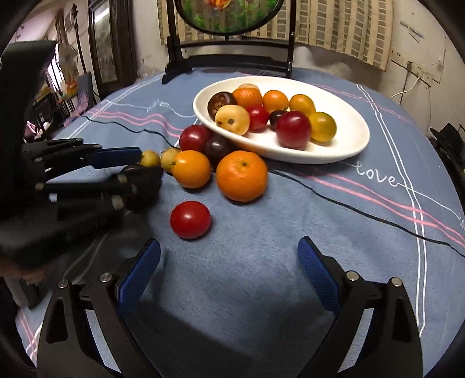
* **the red tomato real width:** 0.031 m
* **range the white plate @ (354, 128) to the red tomato @ (190, 219):** 0.250 m
* **nearest pick (the red tomato, the white plate):** the red tomato
